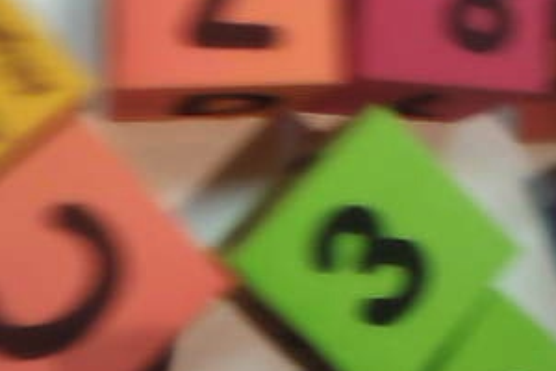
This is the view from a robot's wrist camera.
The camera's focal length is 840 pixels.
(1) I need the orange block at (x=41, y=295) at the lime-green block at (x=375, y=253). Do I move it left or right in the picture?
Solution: right
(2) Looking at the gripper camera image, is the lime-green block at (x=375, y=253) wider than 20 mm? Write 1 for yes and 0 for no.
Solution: 1
